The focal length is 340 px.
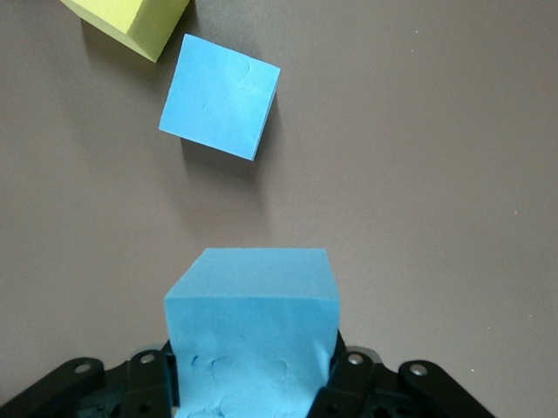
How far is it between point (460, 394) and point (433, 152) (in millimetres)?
225

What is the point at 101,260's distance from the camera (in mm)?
274

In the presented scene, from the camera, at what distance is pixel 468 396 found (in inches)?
3.72

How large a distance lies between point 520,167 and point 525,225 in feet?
0.17

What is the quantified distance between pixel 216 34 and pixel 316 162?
12.4 cm

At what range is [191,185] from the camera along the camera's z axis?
0.888 feet

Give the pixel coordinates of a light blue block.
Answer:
[250, 334]

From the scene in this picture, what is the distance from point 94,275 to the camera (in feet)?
0.90

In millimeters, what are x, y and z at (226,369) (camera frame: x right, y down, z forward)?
(-20, 55, 119)

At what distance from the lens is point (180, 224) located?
0.899 feet

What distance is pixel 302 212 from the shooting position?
28.0 centimetres

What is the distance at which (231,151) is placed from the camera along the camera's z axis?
21.2 cm

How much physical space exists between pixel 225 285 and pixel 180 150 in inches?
6.81

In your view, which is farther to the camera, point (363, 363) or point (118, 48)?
point (118, 48)

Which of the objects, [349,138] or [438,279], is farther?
[438,279]

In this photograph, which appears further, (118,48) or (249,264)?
(118,48)

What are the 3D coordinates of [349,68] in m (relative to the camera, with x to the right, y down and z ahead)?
(0.053, -0.115, 0.267)

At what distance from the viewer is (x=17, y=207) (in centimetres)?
26.3
